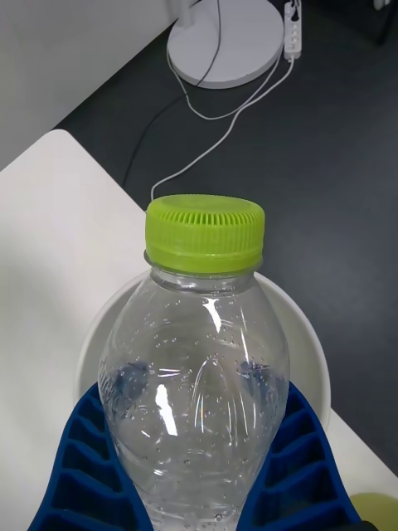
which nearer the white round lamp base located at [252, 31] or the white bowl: the white bowl
